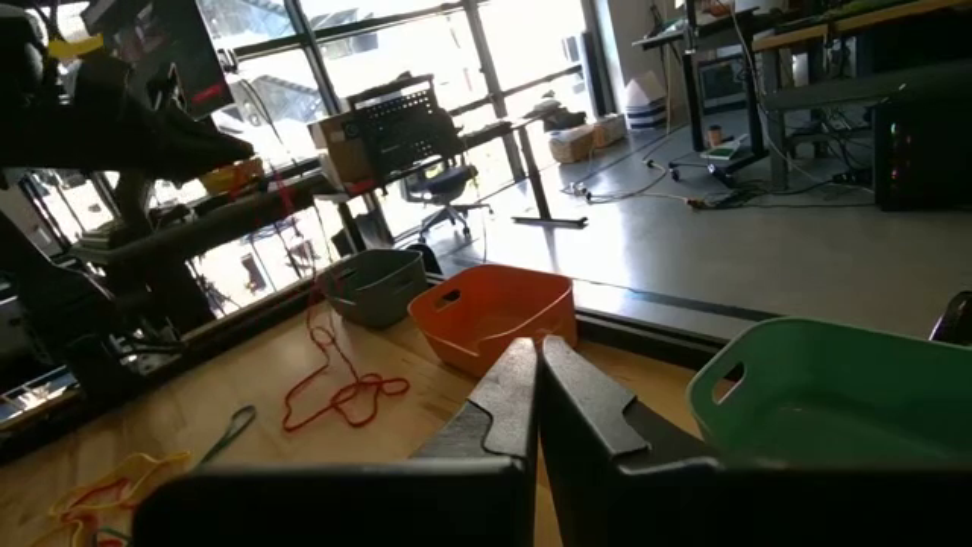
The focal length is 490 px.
**keeping the gripper still, which horizontal direction in the frame should the green basket near (848, 397) go to line up with it?**
left

**With the camera as the reference point, is the green basket near (848, 397) closer or farther than the orange basket near (497, 304)?**
closer

**Is the green basket near (848, 397) found to the left or right of the orange basket near (497, 304) in this wrist-cam image?**
right

**If someone slid the green basket near (848, 397) over to the orange basket near (497, 304), would it travel up or down in the frame?**
up

